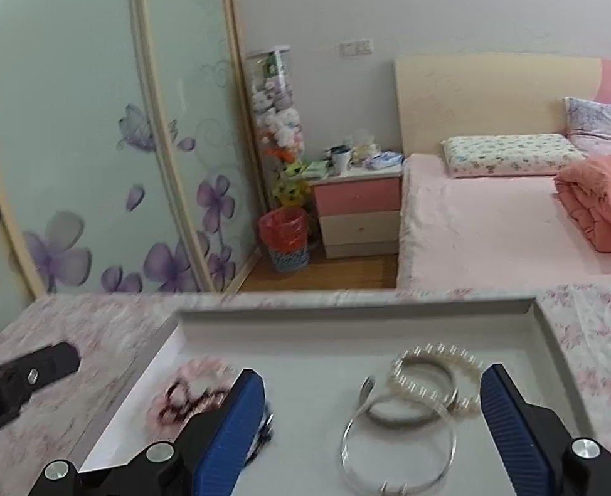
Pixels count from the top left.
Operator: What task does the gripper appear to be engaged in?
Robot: It appears to be picking up or sorting bracelets and similar accessories.
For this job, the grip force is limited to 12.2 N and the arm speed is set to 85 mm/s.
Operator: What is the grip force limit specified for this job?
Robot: 12.2 N
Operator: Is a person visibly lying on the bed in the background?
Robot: No, nobody is visible on the bed.
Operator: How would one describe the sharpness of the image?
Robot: Somewhat soft and blurry.
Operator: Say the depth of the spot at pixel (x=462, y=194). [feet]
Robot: 4.6 ft
